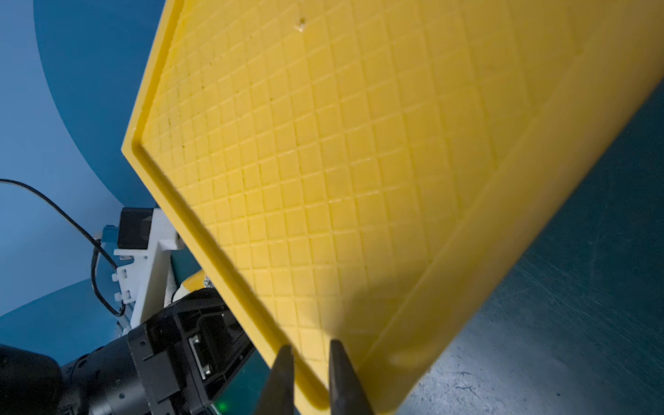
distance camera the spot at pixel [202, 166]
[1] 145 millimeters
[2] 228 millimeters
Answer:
[1]
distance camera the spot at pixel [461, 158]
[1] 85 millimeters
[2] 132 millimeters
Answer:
[1]
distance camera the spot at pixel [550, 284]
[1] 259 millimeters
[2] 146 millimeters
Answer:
[1]
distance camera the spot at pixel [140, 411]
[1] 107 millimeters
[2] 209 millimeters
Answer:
[2]
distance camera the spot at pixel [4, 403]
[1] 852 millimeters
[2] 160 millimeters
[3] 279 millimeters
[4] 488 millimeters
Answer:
[2]
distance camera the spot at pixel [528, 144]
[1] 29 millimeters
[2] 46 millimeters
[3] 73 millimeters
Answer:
[3]
